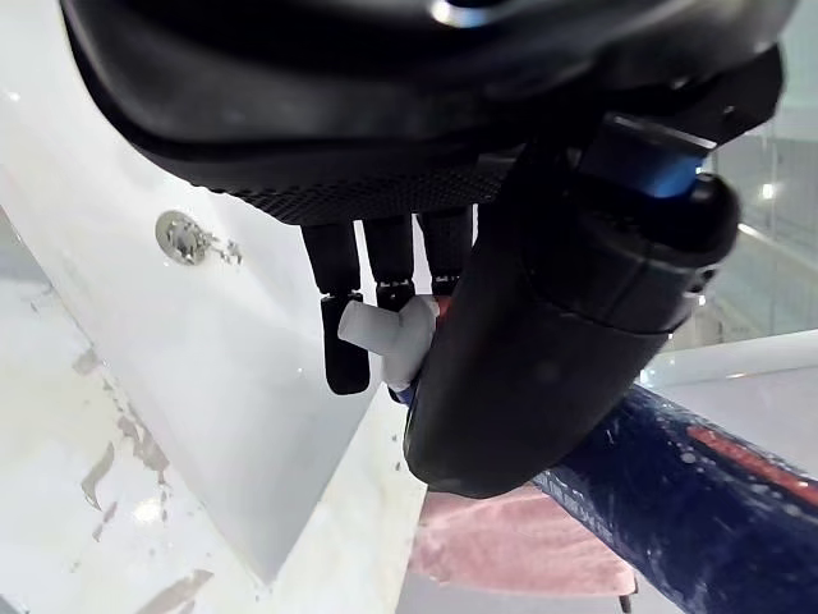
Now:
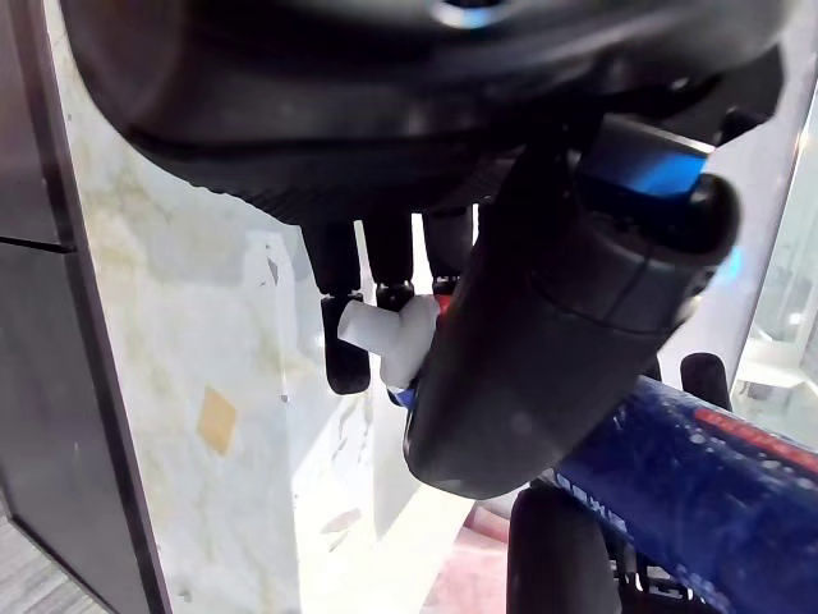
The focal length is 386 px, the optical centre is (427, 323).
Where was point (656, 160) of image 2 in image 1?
on the gripper
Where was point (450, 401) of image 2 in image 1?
on the gripper
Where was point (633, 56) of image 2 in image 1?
on the gripper
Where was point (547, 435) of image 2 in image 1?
on the gripper
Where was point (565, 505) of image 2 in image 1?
moved
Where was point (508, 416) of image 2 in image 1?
on the gripper
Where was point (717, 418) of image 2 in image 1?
on the gripper
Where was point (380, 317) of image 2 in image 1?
moved
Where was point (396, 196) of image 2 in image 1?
on the gripper
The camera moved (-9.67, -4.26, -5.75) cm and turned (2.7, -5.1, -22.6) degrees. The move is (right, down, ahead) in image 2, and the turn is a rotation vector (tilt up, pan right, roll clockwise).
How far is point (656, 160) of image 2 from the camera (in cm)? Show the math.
Match in image 1: it moves with the camera, so can't triangulate
Depth by eye ≈ 4.7 cm
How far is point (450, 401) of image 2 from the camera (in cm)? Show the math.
Match in image 1: it moves with the camera, so can't triangulate
Depth by eye ≈ 7.2 cm
